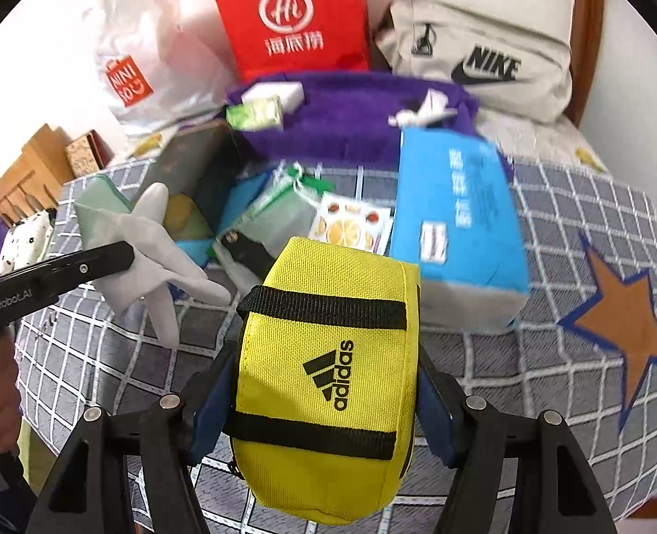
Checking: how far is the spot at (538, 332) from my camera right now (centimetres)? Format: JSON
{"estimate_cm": 16.0}
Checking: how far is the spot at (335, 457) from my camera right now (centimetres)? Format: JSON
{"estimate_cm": 7.8}
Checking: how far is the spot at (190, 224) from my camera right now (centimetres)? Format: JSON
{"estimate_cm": 23.6}
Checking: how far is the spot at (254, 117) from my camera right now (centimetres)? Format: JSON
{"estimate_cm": 31.1}
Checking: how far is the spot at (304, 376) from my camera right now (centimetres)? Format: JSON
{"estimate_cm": 9.4}
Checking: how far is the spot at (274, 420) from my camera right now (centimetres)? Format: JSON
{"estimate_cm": 8.5}
